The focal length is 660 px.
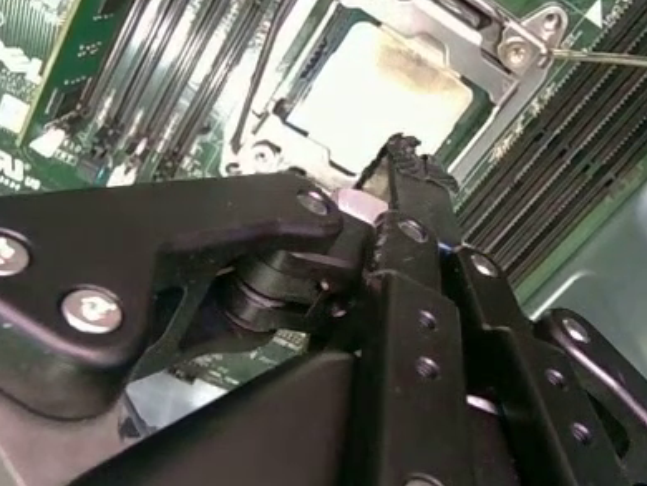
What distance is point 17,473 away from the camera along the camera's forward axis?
63 mm

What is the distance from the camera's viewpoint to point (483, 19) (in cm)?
18.6

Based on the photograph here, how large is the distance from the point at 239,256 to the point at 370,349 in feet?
0.09

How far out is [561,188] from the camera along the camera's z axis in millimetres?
217

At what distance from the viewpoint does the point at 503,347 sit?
98mm

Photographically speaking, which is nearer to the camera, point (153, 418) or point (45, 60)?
point (45, 60)

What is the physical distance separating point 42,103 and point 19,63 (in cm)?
3.7

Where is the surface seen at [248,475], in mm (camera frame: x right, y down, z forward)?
(-7, 23, 66)

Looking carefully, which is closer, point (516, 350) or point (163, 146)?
point (516, 350)

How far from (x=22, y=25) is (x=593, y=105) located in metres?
0.17

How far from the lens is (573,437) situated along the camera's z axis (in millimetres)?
81

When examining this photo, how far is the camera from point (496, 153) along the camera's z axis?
211mm

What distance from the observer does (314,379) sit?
8.2 centimetres

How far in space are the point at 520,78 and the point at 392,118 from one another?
1.58 inches

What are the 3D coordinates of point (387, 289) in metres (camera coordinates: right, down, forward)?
(0.009, 0.007, 0.096)

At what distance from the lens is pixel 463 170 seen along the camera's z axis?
21.5 centimetres

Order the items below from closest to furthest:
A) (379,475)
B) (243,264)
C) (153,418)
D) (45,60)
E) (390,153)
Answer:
1. (379,475)
2. (243,264)
3. (390,153)
4. (45,60)
5. (153,418)

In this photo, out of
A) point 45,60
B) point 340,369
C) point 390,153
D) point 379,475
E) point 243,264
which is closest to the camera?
point 379,475

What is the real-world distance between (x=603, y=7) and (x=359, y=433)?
162 mm

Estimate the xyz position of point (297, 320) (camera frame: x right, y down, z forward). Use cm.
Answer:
(-0.4, 1.3, 11.2)

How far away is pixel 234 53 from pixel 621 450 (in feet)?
0.49

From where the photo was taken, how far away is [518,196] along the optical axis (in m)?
0.22

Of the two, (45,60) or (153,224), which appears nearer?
(153,224)
